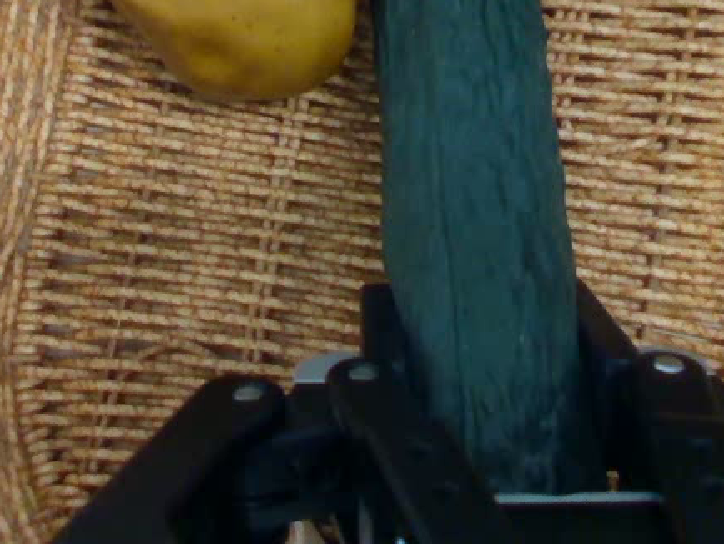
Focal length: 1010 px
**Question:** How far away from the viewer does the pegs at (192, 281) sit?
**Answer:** I'd need a view that shows the pegs, and this one doesn't.

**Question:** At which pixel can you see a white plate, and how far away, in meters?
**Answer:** I can't spot any white plate.

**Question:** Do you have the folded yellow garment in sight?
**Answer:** no

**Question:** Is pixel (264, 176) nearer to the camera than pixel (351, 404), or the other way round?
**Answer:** pixel (351, 404)

